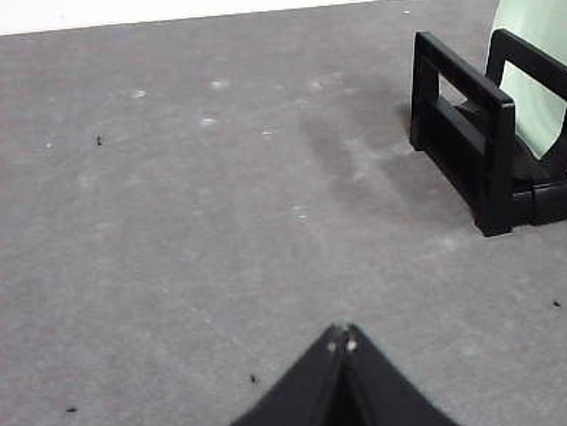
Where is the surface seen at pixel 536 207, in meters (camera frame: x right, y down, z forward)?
(0.138, -0.003, 0.348)

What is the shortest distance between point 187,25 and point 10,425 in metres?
0.50

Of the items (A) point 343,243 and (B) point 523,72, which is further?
(B) point 523,72

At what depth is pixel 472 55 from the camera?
578 mm

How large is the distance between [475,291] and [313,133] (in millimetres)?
196

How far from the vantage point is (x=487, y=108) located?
32.8 cm

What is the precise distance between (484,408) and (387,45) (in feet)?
1.40

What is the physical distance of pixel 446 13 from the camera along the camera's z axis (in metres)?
0.68

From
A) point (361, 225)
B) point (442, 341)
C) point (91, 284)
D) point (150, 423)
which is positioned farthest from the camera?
point (361, 225)

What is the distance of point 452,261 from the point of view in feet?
1.09

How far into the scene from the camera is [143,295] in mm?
326

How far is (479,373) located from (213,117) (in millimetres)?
298

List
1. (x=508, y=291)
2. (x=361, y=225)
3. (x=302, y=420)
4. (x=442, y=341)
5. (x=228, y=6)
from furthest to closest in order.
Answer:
(x=228, y=6) > (x=361, y=225) > (x=508, y=291) > (x=442, y=341) > (x=302, y=420)

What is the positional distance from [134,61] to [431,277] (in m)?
0.39

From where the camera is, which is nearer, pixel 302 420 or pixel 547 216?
pixel 302 420

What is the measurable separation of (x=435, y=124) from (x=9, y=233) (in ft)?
0.86

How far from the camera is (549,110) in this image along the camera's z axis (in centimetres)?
39.3

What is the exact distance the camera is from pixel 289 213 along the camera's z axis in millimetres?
380

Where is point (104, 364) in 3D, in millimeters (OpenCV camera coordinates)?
(-76, 65, 289)

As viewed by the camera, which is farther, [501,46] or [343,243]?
[501,46]

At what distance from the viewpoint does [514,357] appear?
0.27 metres

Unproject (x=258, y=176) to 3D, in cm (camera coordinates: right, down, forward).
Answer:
(-1.6, -2.3, 41.8)

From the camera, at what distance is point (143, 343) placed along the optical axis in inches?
11.73
